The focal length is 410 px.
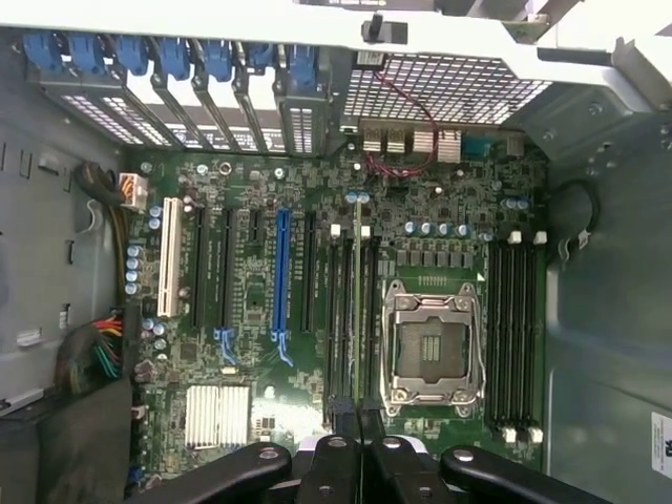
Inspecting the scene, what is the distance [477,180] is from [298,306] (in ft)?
0.564

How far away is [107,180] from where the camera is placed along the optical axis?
0.882 feet

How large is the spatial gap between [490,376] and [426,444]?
0.072 m

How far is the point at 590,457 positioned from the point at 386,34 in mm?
286

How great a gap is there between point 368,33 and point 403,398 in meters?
0.247

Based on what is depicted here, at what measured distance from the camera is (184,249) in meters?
0.311

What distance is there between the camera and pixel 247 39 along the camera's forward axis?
16.8cm

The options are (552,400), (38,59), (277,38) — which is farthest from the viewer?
(552,400)

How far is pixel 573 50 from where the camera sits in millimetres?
193

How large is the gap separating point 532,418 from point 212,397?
244 mm

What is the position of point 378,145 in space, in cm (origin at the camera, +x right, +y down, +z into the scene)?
(3.2, -8.3, 30.7)

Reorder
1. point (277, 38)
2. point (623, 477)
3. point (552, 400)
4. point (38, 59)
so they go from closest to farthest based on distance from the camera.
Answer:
point (277, 38)
point (38, 59)
point (623, 477)
point (552, 400)

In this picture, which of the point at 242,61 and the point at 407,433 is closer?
the point at 242,61

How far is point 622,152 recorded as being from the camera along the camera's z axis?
0.244m

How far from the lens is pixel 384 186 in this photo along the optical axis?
32.2cm

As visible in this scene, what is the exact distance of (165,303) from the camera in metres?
0.296

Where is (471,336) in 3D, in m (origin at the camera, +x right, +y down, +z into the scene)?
(0.105, 0.061, 0.315)

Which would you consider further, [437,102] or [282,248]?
[282,248]

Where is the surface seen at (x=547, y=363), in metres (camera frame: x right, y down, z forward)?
(0.166, 0.084, 0.320)

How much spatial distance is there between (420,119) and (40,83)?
0.223 meters

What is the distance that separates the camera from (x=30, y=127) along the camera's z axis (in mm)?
209

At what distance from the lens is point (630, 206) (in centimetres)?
24.4

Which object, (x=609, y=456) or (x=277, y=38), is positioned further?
(x=609, y=456)
